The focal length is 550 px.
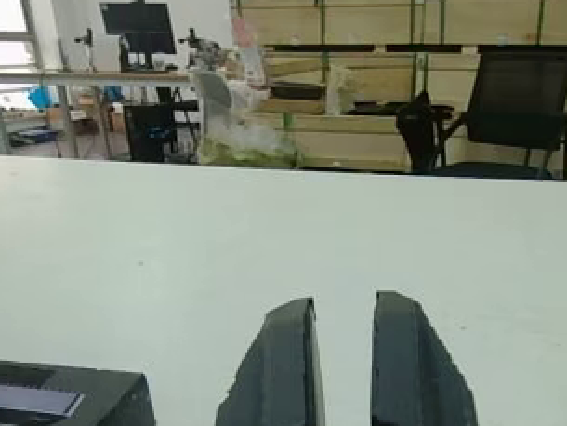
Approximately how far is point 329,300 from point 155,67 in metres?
3.602

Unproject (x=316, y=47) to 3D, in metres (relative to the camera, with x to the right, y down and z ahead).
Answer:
(0.166, -0.751, 2.785)

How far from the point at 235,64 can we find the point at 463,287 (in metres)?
2.787

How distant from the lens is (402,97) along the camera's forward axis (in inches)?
102.82

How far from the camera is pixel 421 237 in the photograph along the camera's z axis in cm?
44.8

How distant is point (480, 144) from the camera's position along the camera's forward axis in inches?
90.91

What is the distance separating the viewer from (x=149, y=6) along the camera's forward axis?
3568 millimetres

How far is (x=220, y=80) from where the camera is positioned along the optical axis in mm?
2810

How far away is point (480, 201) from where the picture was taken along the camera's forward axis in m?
0.562

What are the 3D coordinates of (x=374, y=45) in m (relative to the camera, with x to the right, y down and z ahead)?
(0.416, -0.735, 2.653)

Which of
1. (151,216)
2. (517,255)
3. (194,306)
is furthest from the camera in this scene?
(151,216)

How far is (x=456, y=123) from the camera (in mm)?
2228

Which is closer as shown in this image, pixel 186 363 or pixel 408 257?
pixel 186 363

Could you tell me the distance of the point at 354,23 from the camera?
2.682 m

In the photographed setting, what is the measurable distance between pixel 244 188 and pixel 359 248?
25.6 cm

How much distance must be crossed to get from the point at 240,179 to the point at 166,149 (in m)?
3.127

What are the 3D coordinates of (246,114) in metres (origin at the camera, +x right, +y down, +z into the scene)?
(-0.167, -0.453, 2.825)

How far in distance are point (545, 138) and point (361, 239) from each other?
182.7 centimetres

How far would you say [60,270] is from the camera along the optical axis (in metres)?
0.406

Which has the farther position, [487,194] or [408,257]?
[487,194]

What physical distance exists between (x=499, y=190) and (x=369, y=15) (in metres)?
2.200

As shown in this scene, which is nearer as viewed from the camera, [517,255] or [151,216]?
[517,255]

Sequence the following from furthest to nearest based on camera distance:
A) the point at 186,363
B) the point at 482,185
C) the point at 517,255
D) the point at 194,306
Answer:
the point at 482,185 → the point at 517,255 → the point at 194,306 → the point at 186,363
